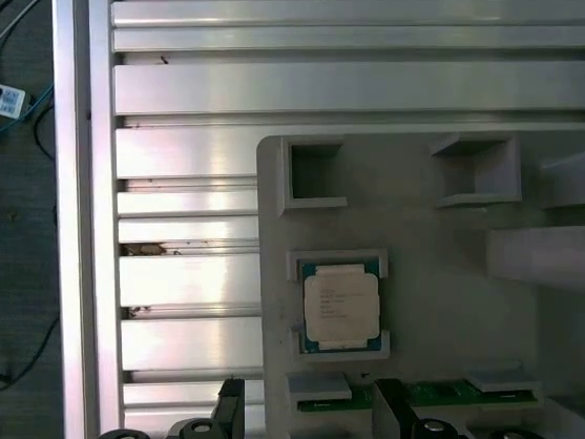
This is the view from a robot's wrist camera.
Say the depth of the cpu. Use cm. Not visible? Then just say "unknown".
24.0
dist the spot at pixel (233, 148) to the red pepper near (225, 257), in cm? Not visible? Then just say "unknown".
unknown
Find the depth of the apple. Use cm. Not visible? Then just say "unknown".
unknown
